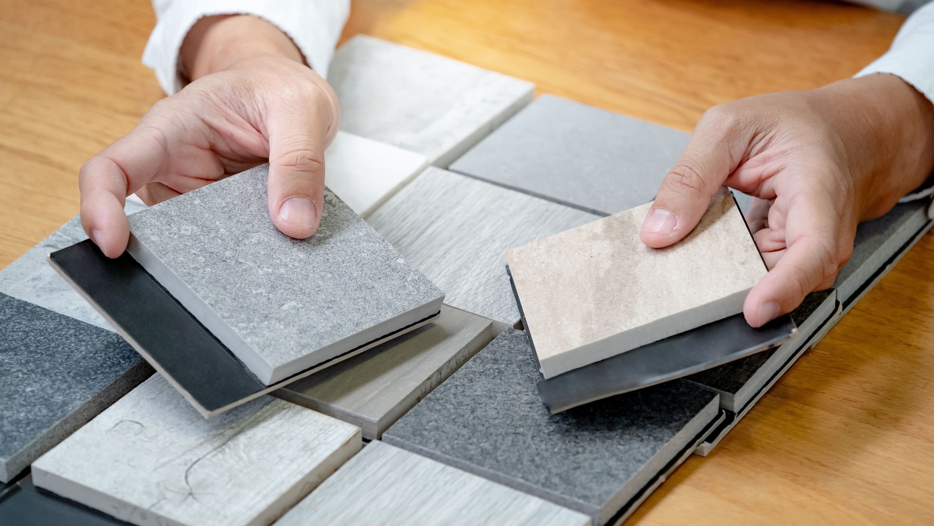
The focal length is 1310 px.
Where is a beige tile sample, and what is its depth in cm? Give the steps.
Location: (630, 284)
Edges: (523, 311), (757, 252)
Apparent size = √((757 - 523)² + (311 - 252)²) = 241 px
Actual size ≈ 9.2 cm
Depth = focal length × actual size / apparent size = 1310 × 9.2 / 241 = 50.0 cm
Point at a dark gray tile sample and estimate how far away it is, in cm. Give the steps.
Location: (546, 441)
Edges: (400, 418), (689, 443)
Apparent size = √((689 - 400)² + (443 - 418)²) = 290 px
Actual size ≈ 10.8 cm
Depth = focal length × actual size / apparent size = 1310 × 10.8 / 290 = 48.8 cm
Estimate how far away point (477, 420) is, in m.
0.50
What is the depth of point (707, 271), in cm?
49.6
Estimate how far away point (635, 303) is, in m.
0.49
